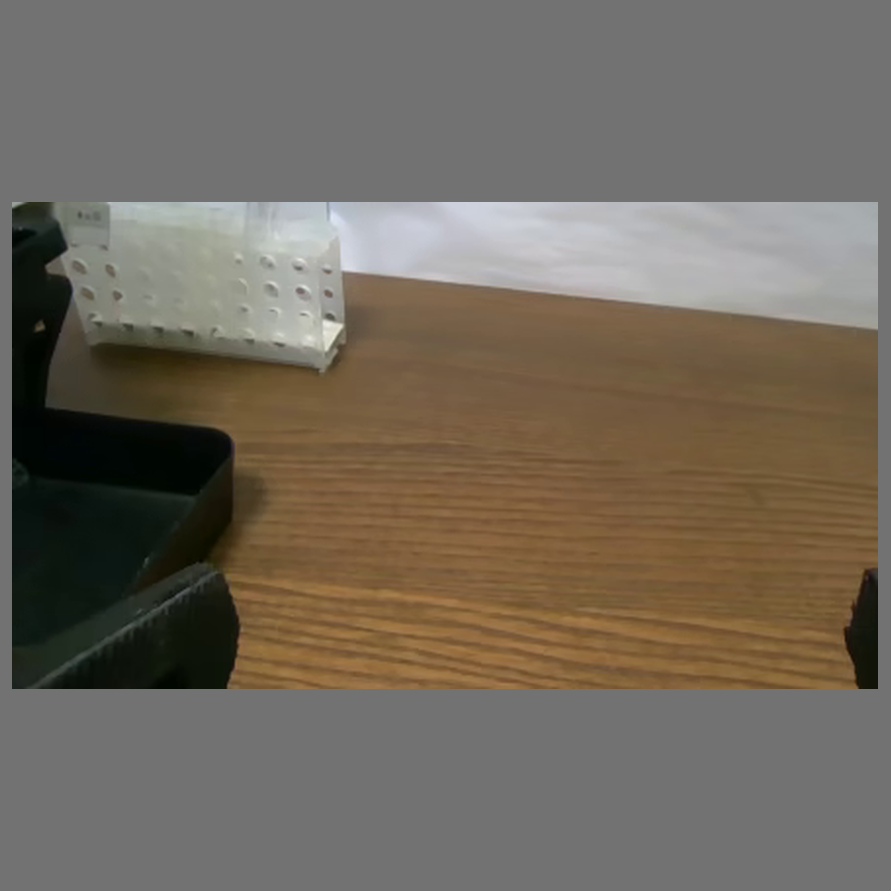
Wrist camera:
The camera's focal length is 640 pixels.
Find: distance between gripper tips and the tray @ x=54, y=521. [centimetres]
I estimate 33 cm.
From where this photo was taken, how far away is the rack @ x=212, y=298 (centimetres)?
About 45 cm.
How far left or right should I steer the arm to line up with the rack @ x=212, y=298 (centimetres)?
24 cm left, roughly.
